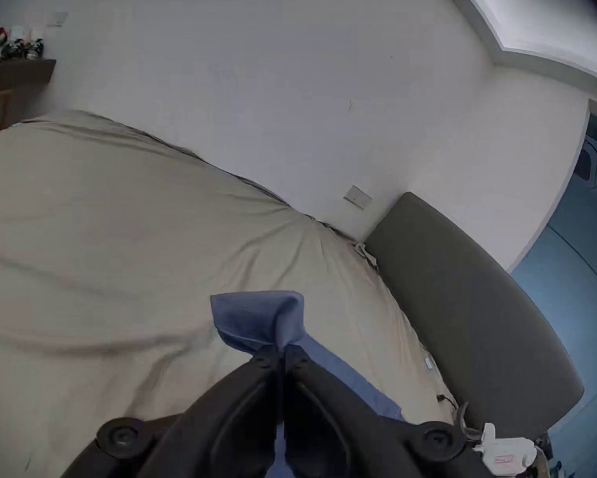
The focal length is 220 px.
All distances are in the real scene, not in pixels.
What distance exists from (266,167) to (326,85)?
1.725 ft

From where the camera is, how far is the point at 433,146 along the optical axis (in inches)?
48.46

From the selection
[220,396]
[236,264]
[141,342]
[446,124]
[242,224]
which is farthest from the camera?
[446,124]

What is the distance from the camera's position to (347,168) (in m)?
1.220

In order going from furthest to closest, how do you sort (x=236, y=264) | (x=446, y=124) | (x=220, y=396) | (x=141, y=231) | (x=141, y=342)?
1. (x=446, y=124)
2. (x=236, y=264)
3. (x=141, y=231)
4. (x=141, y=342)
5. (x=220, y=396)

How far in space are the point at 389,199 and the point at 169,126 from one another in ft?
4.411

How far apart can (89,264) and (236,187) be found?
79.1cm

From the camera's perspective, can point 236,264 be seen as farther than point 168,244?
Yes

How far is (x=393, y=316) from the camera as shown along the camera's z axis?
889mm

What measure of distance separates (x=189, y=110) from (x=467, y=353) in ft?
5.345

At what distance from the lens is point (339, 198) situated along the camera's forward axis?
1.318 m

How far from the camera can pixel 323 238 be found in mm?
1155

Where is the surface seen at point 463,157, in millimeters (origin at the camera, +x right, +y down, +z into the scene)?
(1009, -503, 1072)

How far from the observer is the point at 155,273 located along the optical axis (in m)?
0.379

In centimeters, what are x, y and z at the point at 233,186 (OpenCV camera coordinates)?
(-30.3, -24.7, 99.7)

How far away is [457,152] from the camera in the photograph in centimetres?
111.7

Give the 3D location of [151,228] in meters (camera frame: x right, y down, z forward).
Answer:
(-0.356, -0.029, 0.466)

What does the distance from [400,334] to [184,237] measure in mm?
858

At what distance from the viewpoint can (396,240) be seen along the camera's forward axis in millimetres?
1265

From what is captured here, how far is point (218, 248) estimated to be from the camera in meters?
0.571

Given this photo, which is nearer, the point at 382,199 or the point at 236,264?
the point at 236,264

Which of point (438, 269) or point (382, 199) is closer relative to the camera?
point (438, 269)

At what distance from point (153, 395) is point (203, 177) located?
0.857 m
